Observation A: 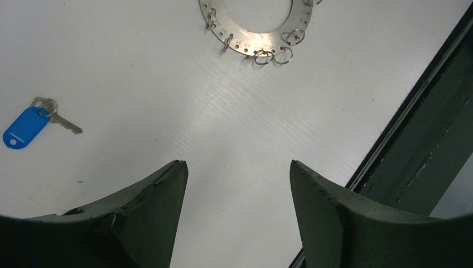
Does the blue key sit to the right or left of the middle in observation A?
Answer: Left.
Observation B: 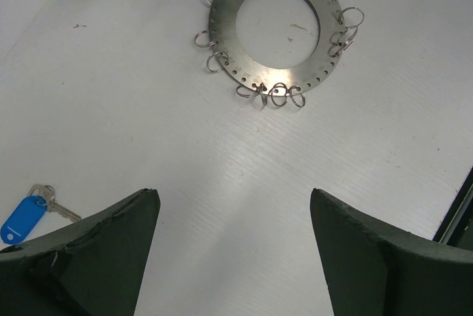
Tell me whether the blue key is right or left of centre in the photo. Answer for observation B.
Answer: Left.
